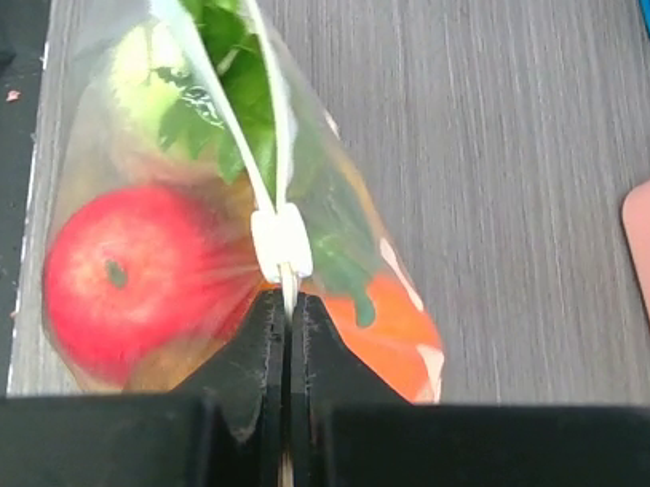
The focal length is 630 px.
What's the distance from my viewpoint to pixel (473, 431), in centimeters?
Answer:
3.5
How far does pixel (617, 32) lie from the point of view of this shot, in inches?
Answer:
18.7
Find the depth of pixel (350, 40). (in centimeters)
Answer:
41.5
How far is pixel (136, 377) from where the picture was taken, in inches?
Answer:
6.7
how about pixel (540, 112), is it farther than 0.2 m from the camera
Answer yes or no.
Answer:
yes
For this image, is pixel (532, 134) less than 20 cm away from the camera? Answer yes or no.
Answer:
no
